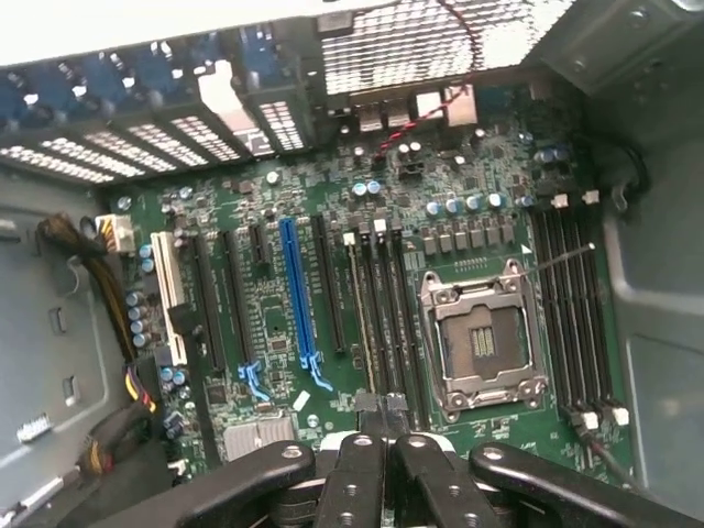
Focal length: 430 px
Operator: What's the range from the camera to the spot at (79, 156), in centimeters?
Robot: Approximately 22.1 centimeters.
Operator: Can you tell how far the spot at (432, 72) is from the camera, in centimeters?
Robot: The spot at (432, 72) sits about 24.1 centimeters away.
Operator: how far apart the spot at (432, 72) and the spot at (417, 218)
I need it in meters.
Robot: 0.090 meters or so.
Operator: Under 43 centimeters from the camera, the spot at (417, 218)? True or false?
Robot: true
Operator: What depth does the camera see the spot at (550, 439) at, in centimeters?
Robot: 29.4 centimeters.
